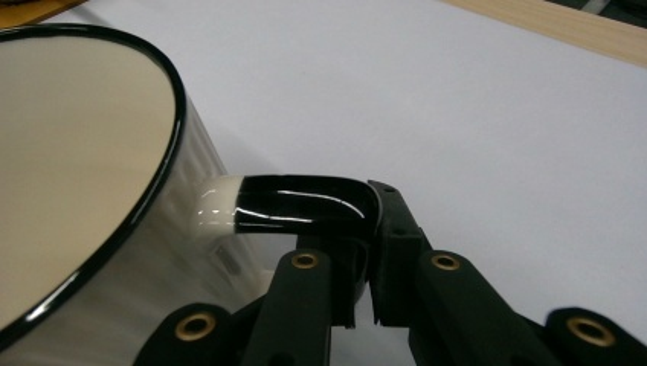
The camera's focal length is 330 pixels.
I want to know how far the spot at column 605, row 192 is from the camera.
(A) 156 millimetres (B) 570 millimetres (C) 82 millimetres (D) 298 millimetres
A
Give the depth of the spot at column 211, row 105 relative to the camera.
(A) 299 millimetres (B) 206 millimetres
B
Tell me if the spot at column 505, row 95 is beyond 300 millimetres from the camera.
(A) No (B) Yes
A
